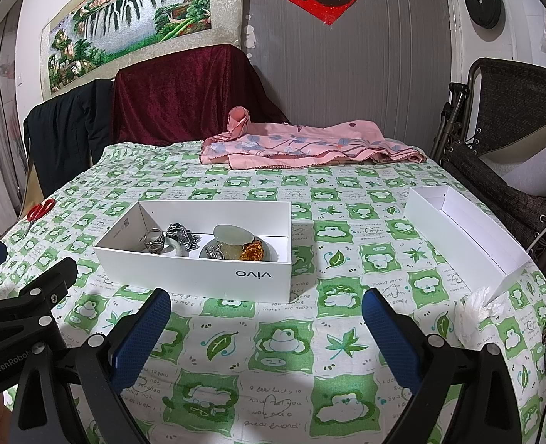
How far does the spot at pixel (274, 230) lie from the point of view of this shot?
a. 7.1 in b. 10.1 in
b. 10.1 in
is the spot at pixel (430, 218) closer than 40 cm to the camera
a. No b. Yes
b. Yes
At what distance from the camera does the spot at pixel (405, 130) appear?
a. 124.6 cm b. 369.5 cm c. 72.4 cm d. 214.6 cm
c. 72.4 cm
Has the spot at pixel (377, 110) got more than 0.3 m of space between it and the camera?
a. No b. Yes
b. Yes
